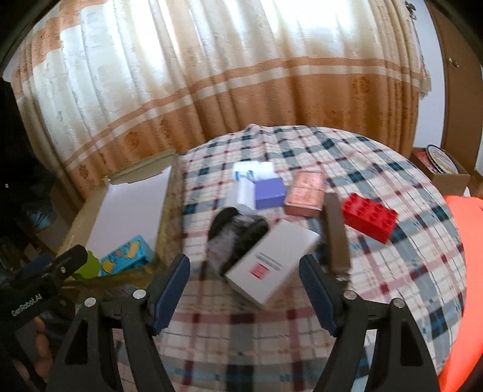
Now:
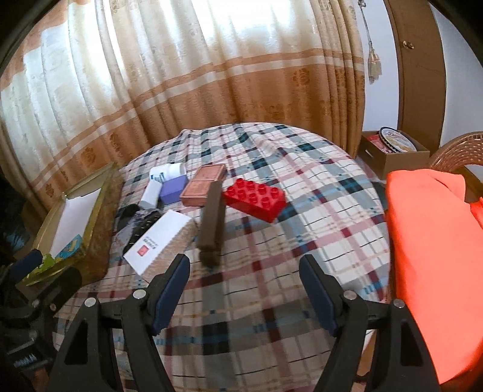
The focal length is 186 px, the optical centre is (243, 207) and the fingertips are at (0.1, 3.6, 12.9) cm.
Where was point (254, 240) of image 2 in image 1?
[375, 261]
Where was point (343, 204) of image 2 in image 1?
[438, 232]
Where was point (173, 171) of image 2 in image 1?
[265, 171]
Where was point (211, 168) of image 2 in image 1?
[310, 174]
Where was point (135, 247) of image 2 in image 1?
[244, 264]
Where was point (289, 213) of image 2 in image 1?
[400, 236]
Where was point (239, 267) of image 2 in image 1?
[368, 290]
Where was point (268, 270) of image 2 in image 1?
[395, 293]
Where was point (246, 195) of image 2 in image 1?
[366, 213]
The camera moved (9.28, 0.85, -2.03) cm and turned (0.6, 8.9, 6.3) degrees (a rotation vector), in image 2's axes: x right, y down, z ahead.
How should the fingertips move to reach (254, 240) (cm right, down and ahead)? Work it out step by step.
Same point in image 1: (375, 261)
Lens distortion: too large to triangulate
Depth by eye ≈ 16.9 cm
Right of the camera = (x - centre x) * depth / focal length = (254 - 243) * 16.9 / 186 = 1.0 cm
Down from the camera = (y - centre y) * depth / focal length = (240 - 207) * 16.9 / 186 = 3.0 cm
From the fingertips = (right, down, depth) - fingertips = (1.0, 3.0, 16.9) - (0.1, 3.6, 12.9) = (0.9, -0.6, 4.0) cm
Between the fingers? no
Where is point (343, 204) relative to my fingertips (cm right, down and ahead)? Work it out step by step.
Same point in image 1: (438, 232)
Lens distortion: too large to triangulate
Depth by eye ≈ 16.2 cm
Right of the camera ≈ 9.7 cm
Down from the camera ≈ -0.3 cm
From the fingertips = (right, down, depth) - fingertips = (9.7, -0.3, 16.2) - (0.1, 3.6, 12.9) = (9.6, -3.9, 3.3) cm
Between the fingers? no
